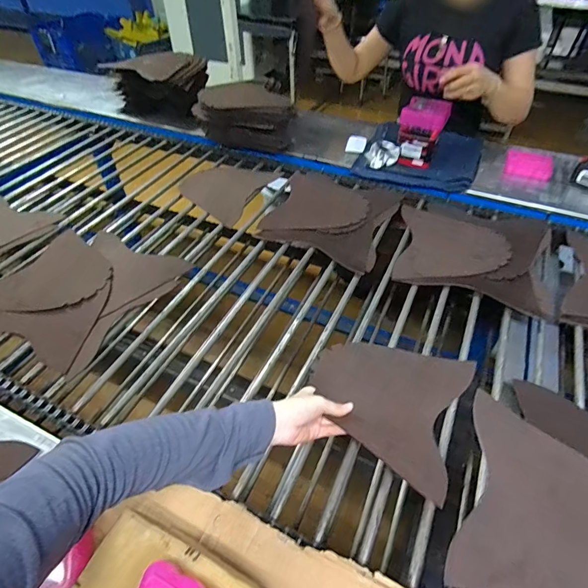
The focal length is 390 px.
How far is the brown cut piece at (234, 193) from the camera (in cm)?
102.1
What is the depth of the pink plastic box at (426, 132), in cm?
102.0
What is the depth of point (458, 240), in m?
0.828
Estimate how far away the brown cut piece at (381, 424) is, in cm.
58.0
